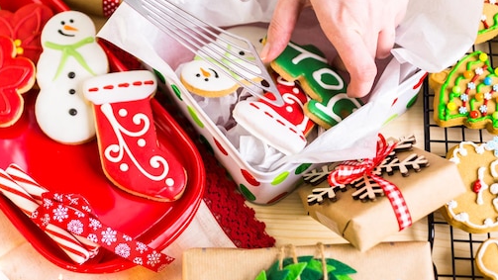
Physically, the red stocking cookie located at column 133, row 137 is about 10.5 centimetres in length.
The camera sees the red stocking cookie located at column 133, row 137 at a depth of 78.7 centimetres.
